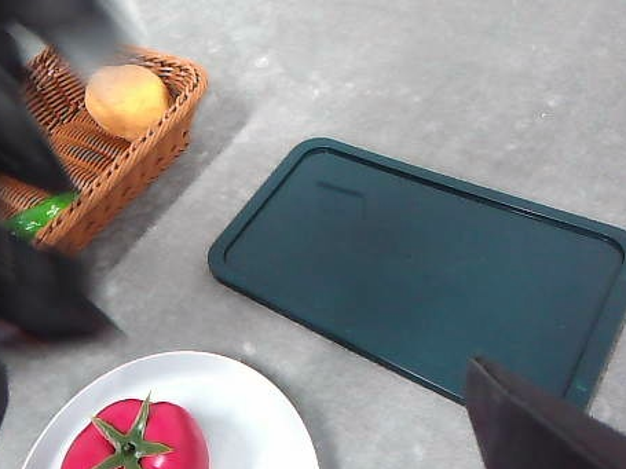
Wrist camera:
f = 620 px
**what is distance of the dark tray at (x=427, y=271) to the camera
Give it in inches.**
16.9 inches.

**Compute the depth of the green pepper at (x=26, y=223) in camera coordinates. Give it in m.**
0.488 meters.

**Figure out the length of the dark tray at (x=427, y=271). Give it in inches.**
10.5 inches.

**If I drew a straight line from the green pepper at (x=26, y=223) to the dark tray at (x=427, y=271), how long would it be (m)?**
0.304 meters.

